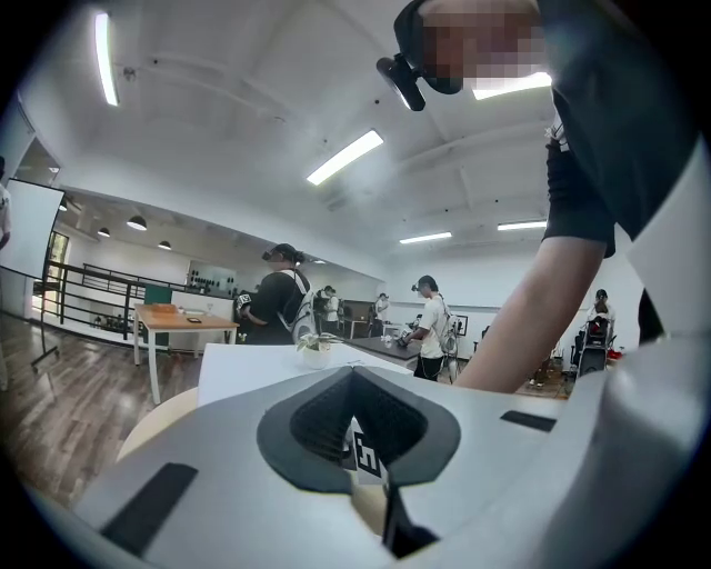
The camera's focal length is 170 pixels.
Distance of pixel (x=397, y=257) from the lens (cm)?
Close to 576.5 cm.
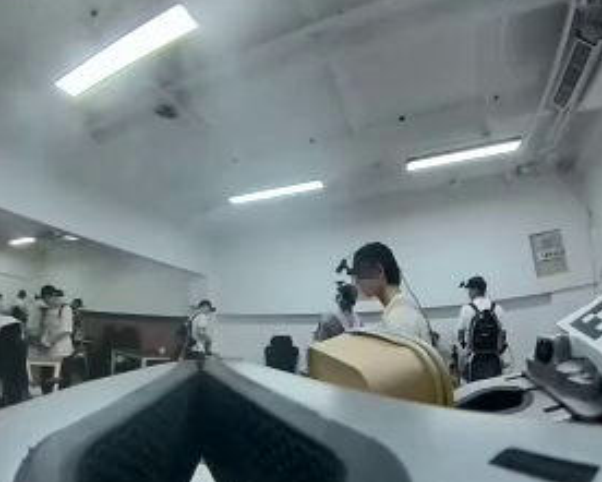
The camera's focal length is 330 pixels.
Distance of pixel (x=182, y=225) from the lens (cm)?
Close to 529.5 cm.
